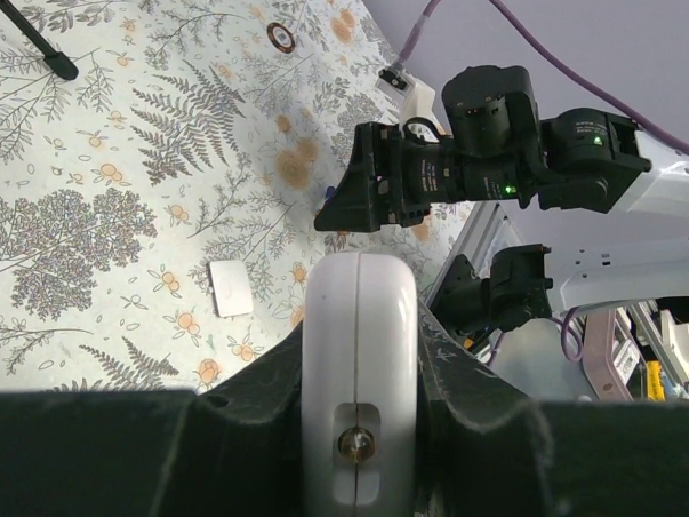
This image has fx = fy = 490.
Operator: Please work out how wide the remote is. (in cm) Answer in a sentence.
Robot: My estimate is 3.2 cm.
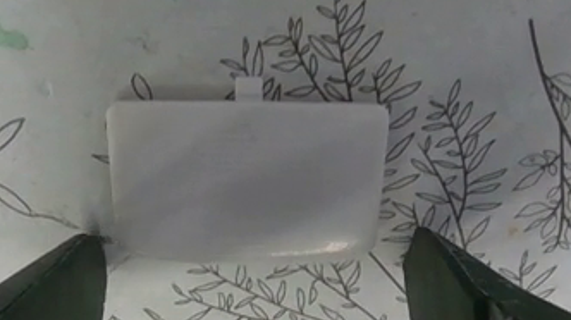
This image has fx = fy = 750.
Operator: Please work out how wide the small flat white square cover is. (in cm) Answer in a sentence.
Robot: My estimate is 5.0 cm.
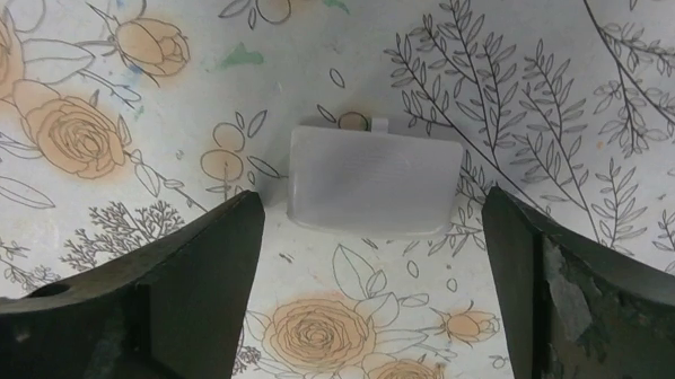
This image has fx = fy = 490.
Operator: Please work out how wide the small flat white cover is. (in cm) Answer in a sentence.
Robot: My estimate is 5.0 cm.
